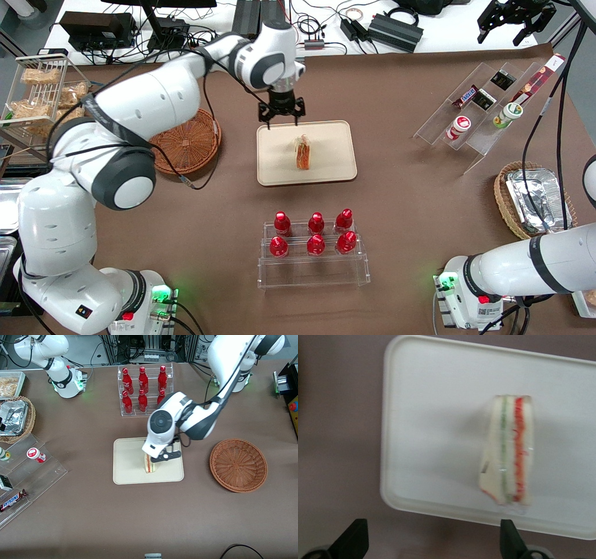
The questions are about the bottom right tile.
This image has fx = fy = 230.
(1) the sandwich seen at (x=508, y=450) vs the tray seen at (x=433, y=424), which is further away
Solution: tray
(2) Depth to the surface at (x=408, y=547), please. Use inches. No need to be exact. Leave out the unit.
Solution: 16
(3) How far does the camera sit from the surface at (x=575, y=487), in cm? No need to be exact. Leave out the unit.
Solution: 34
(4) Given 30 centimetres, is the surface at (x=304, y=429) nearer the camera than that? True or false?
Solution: False
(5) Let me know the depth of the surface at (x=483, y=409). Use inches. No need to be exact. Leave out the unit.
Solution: 12
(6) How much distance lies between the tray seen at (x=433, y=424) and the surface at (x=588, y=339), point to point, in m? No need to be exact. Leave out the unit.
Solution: 0.23
